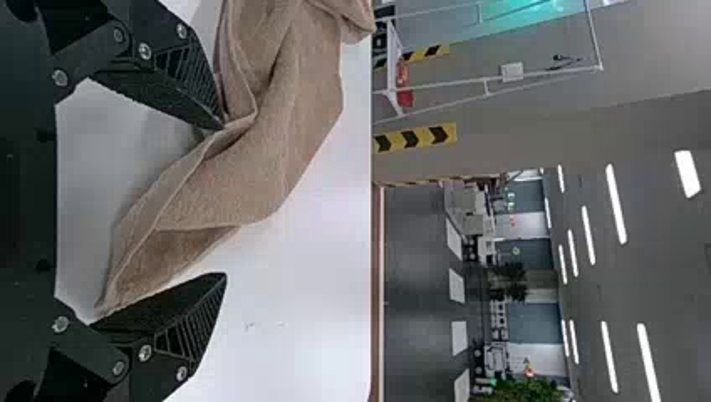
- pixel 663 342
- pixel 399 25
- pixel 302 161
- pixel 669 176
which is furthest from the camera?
pixel 663 342

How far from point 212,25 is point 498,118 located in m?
2.14

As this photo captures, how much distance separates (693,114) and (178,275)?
8.879 ft

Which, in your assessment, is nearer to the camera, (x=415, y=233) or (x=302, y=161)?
(x=302, y=161)

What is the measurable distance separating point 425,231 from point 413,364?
5.843ft

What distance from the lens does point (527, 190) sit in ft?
32.61

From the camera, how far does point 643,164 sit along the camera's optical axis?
452.3cm

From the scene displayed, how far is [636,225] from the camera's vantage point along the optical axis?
4979 millimetres

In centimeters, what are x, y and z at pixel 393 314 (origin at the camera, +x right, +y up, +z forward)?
(29.6, -105.4, 334.1)

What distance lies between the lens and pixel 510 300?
9.53m

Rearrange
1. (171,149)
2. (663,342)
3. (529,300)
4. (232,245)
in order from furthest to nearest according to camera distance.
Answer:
(529,300)
(663,342)
(232,245)
(171,149)

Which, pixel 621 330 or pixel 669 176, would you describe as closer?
pixel 669 176

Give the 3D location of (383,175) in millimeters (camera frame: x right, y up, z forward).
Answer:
(180, 199, 2960)

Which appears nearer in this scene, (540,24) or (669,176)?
(540,24)

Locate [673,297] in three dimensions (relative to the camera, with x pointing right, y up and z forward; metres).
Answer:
(3.501, -1.099, 4.045)

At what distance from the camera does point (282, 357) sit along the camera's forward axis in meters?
0.39

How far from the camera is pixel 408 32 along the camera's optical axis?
2647 millimetres

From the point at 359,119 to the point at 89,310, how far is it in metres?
0.53

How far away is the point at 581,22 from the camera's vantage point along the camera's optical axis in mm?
2175

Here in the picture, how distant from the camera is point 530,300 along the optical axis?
9.34 meters

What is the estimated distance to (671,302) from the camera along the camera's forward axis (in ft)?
13.41

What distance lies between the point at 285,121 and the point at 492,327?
411.81 inches

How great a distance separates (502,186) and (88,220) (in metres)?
10.85
